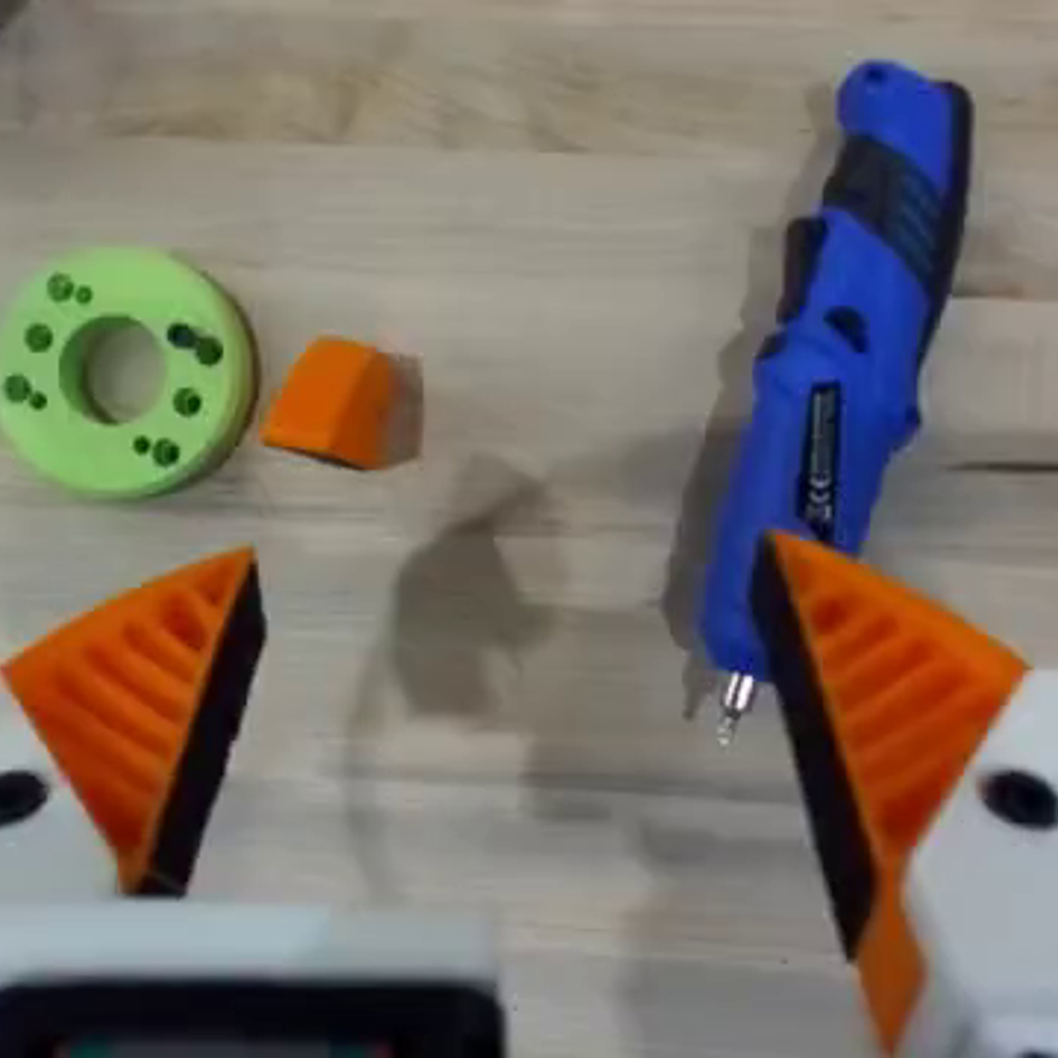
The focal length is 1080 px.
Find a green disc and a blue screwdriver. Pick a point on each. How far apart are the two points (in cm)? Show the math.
Green disc: at (107, 289), depth ≈ 37.2 cm
Blue screwdriver: at (871, 254), depth ≈ 33.9 cm
Gap across the image ≈ 25.3 cm
Depth gap = 37.2 - 33.9 = 3.3 cm
Straight-line distance = √(gap across the image² + depth gap²) = √(25.3² + 3.3²) = 25.5 cm
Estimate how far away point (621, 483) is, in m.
0.380
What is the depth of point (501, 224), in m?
0.384
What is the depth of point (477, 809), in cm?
38.2
